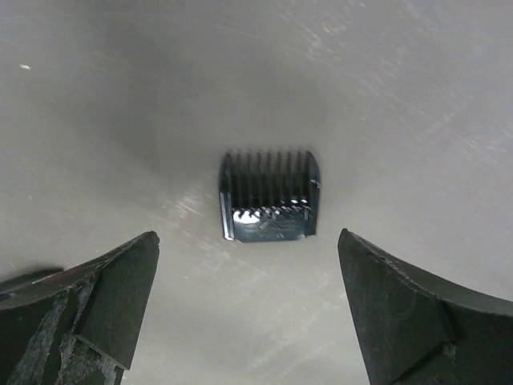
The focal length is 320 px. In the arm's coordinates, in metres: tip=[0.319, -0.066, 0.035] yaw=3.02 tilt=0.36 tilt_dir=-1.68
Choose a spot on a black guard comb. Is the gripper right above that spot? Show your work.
Black guard comb: pixel (270, 197)
Going straight down, the gripper lands at: (248, 224)
Gap right in the image: about 0.010 m
Gap up in the image: about 0.014 m
Image right, in the arm's axes = (cos(yaw), sin(yaw)) = (cos(3.02), sin(3.02)) = (-0.993, 0.121)
Image up, in the arm's axes = (-sin(yaw), cos(yaw)) = (-0.121, -0.993)
Move = gap right * image right + gap up * image up = 0.010 * (-0.993, 0.121) + 0.014 * (-0.121, -0.993) = (-0.012, -0.013) m
Target = tip + move = (0.319, -0.066) + (-0.012, -0.013) = (0.307, -0.079) m
Length of the move = sqrt((-0.012)^2 + (-0.013)^2) = 0.018 m
Lined up (within 0.02 m)? 0.018 < 0.02, so yes
